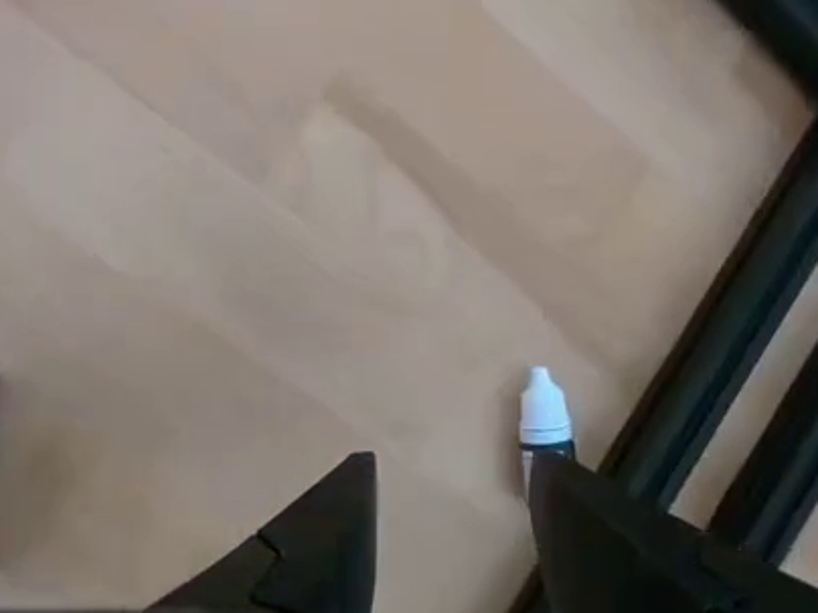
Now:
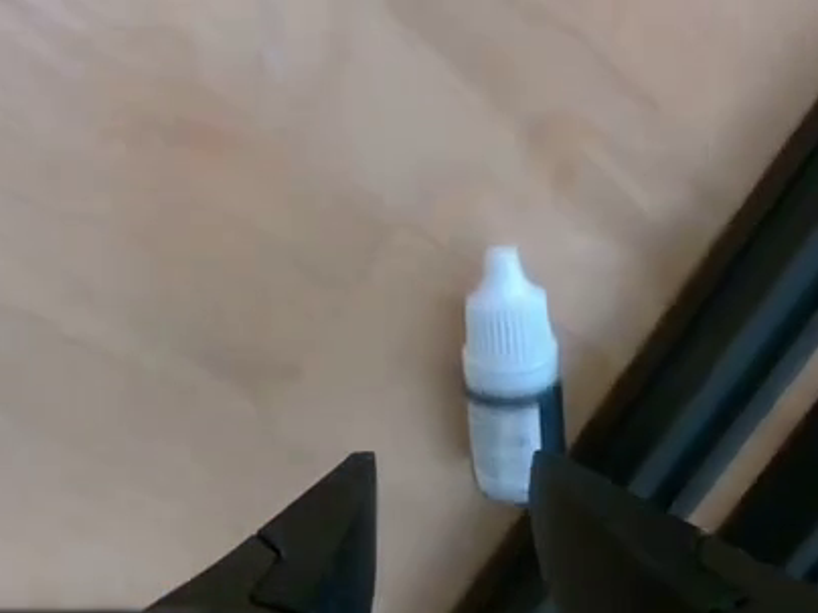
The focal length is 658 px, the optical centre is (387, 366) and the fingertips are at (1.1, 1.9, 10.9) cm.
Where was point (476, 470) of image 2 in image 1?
[527, 499]
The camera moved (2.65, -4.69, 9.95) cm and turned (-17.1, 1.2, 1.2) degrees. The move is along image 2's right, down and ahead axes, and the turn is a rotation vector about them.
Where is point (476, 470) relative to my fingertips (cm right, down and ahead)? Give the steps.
Same point in image 1: (527, 499)
Lens distortion: small
Without the rotation = (527, 499) rotated by (17.1, -1.2, -1.2) degrees = (511, 298)
Disparity in y = 298 − 470 = -172 px
Pixels from centre = 298 − 366 = -68 px
Depth = (focal length × move down − pixels from centre × move ahead) / disparity = (658 × (-4.69) − (-68) × 9.95) / (-172) = (-3086.02 − (-676.6)) / (-172) = -2409.42 / (-172) = 14.0 cm
Right of the camera = (x − centre x) × depth / focal length = (476 − 387) × 14.0 / 658 = 1.9 cm
Down from the camera = (y − centre y) × depth / focal length = (470 − 366) × 14.0 / 658 = 2.2 cm
Offset = (right, down, depth) − fingertips = (1.9, 2.2, 14.0) − (1.1, 1.9, 10.9) = (0.8, 0.3, 3.1) cm
Would closing now pinch that exact spot? no
